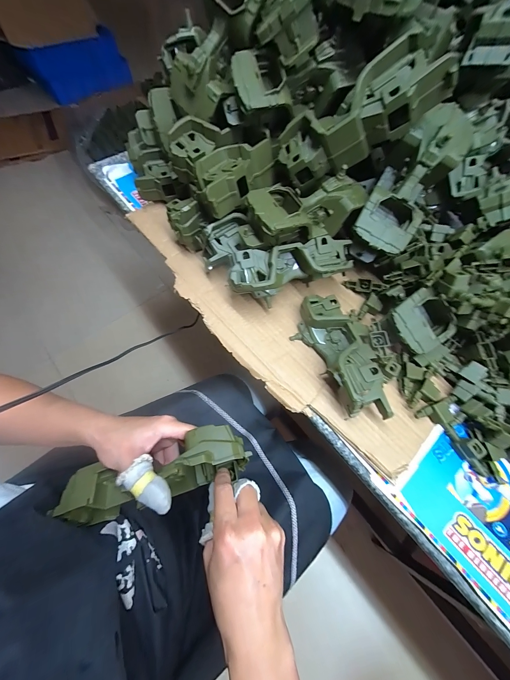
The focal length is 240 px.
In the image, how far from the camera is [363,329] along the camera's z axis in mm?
352

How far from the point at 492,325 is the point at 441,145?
0.227 meters

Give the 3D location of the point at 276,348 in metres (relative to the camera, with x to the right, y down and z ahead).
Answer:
(0.031, 0.013, 0.349)

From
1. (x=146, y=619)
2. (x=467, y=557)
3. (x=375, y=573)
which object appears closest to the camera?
(x=146, y=619)

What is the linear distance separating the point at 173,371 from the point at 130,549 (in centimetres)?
85.5

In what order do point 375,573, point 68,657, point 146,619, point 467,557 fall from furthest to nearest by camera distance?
point 375,573, point 467,557, point 146,619, point 68,657

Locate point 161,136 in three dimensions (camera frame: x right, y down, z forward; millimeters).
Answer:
(-146, -314, 374)

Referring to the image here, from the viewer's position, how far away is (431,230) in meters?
0.371

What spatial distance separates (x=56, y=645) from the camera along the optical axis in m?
0.147

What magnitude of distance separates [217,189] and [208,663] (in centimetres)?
59.8

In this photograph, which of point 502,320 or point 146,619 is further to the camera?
point 502,320

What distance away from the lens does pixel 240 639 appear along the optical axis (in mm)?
168

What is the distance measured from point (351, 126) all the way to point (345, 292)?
20.8 cm

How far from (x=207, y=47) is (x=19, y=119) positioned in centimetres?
254.3

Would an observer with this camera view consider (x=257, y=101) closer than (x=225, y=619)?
No

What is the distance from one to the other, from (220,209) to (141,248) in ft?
4.116

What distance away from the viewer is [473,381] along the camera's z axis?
31.1cm

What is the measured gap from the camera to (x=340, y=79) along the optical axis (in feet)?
0.989

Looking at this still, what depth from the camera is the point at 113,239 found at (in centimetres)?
145.7

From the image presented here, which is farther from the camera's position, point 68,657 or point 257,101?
point 257,101

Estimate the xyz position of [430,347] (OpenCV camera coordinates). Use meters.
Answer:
(0.227, 0.010, 0.317)

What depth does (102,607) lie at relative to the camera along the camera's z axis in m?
0.176

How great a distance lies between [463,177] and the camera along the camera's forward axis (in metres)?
0.353
